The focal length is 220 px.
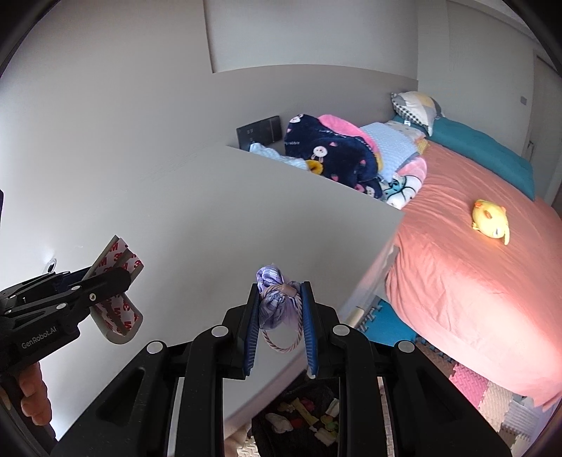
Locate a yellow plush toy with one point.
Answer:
[491, 221]

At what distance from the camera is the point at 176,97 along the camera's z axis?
0.385 meters

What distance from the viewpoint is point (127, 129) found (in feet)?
1.119

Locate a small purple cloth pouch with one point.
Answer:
[270,306]

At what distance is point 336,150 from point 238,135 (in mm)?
279

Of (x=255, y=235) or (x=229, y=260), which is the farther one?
(x=255, y=235)

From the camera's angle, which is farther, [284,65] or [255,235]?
[284,65]

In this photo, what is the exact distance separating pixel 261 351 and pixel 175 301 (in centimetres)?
11.9

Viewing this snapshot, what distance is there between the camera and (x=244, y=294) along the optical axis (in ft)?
0.749

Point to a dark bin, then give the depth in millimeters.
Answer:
(302, 418), 594 millimeters

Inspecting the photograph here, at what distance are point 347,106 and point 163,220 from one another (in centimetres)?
97.9

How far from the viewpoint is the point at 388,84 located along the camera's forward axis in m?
1.112

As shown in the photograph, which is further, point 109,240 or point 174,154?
point 174,154

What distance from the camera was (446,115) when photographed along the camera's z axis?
166.3 cm

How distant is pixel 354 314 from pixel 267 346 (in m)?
0.390

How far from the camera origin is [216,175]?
43.0cm

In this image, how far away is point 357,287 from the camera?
8.92 inches

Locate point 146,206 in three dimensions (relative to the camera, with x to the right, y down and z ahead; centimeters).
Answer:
(-27.4, -6.2, 37.8)

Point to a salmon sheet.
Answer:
(474, 281)

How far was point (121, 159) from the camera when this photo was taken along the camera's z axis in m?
0.364

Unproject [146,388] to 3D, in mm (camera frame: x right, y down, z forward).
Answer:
(-42, 47, 45)
